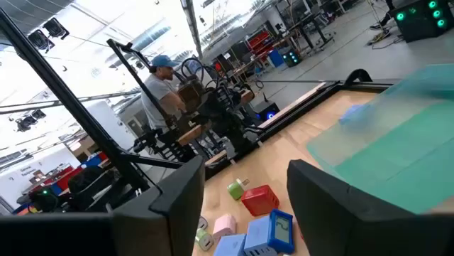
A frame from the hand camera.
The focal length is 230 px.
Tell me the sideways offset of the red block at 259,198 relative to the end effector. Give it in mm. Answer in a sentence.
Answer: The left/right gap between the gripper fingers and the red block at 259,198 measures 49 millimetres right.
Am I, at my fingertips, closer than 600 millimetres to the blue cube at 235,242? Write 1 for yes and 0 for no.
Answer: 1
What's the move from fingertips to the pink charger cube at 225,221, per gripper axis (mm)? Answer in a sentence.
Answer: The TCP reaches the pink charger cube at 225,221 after a tool-frame translation of 12 millimetres left, 271 millimetres down and 253 millimetres forward.
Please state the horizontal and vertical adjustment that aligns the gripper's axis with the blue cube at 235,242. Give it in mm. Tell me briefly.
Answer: Move 5 millimetres right and 251 millimetres down.
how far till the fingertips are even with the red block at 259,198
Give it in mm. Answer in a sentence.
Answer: The approach-axis offset between the TCP and the red block at 259,198 is 251 millimetres.
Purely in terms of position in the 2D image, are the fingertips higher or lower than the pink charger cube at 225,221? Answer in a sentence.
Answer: In the 2D image, the fingertips appear higher than the pink charger cube at 225,221.
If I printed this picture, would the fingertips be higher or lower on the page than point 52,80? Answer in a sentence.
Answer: The fingertips are lower in the picture.
